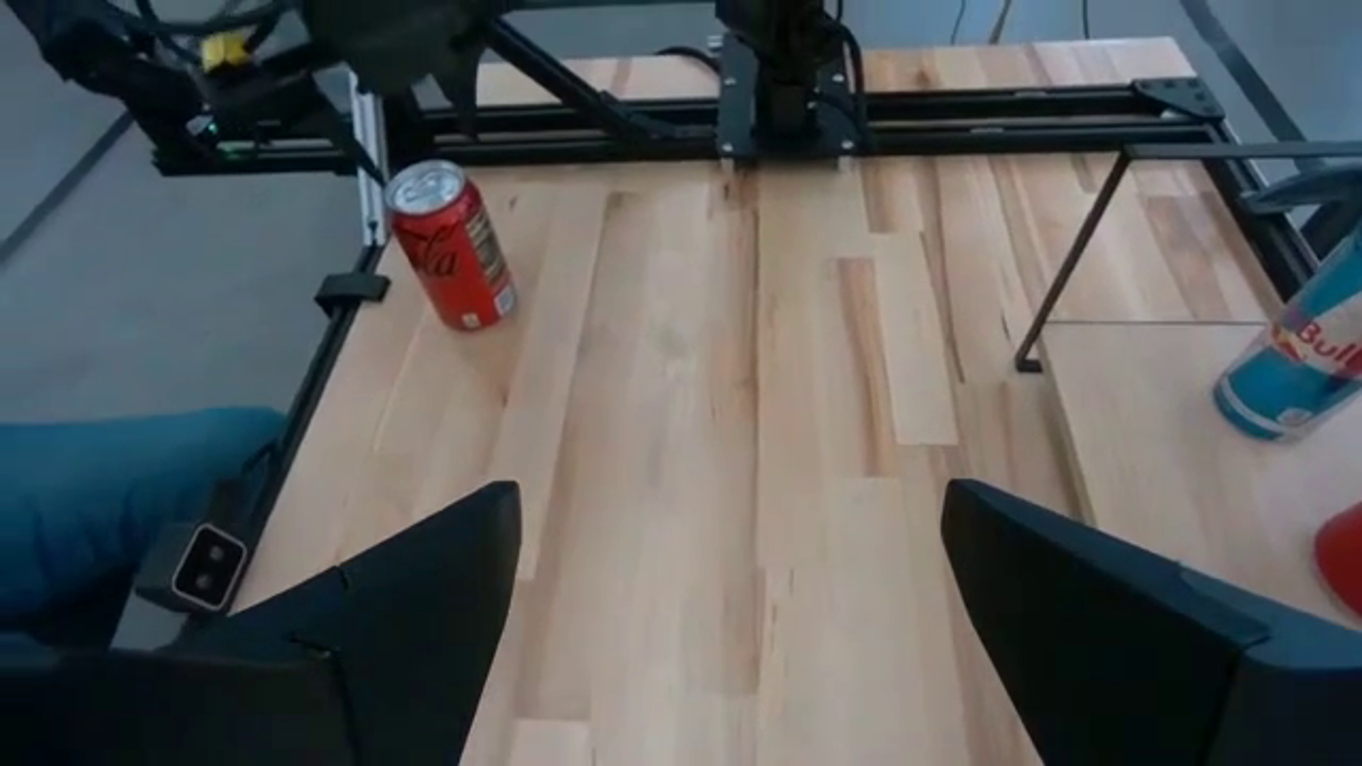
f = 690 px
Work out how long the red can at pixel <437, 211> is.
12.9 centimeters

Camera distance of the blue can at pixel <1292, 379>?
35.8 centimeters

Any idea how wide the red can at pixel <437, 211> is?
6.2 centimeters

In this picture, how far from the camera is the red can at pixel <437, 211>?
46.0 centimeters

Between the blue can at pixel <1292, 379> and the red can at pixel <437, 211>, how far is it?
50.9 centimeters

